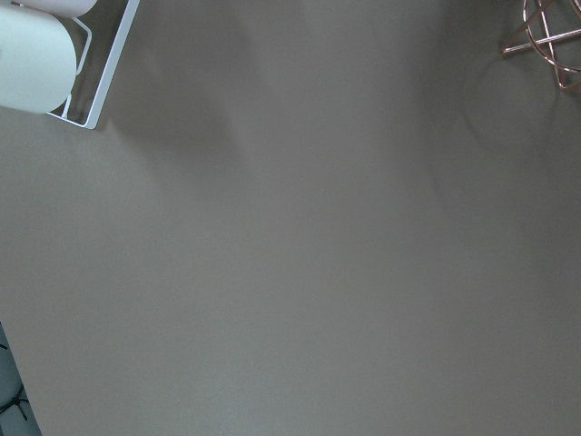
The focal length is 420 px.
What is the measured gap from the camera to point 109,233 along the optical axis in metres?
0.411

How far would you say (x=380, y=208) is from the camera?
0.374 m

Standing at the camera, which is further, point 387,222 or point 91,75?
point 91,75

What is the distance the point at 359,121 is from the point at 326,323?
18.4 centimetres

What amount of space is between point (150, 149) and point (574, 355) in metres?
0.419

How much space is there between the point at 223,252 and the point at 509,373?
0.274 metres

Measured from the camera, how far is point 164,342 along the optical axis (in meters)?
0.407

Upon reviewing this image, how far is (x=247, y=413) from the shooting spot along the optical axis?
39.7cm

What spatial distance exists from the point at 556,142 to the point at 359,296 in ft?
0.690

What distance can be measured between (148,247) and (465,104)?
31.6cm

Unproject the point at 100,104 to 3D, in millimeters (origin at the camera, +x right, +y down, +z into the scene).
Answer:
(-183, -111, 405)

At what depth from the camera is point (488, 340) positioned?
14.39 inches

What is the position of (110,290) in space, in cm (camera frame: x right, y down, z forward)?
(-17.7, 6.8, 41.3)

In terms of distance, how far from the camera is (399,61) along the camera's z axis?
0.368 m

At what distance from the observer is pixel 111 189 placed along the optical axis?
409mm

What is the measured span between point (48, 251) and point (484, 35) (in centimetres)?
45.2

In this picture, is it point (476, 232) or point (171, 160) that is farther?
point (171, 160)

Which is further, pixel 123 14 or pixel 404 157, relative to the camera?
pixel 123 14

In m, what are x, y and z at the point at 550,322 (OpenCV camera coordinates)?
(0.221, 0.086, 0.358)

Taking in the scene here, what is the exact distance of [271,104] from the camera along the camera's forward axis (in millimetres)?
385

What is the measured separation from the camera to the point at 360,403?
382mm
